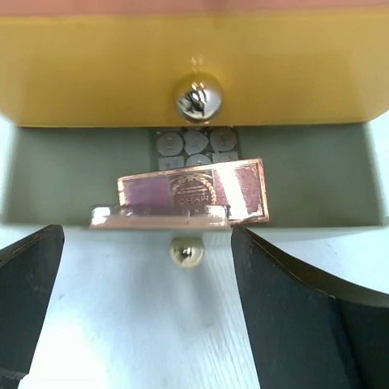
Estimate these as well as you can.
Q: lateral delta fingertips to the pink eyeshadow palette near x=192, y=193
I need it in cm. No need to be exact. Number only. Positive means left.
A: -3
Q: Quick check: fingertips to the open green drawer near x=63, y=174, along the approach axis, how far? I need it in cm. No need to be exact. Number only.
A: 7
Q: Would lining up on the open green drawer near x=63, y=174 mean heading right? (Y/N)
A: N
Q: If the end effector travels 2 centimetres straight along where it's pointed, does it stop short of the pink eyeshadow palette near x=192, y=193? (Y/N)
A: Y
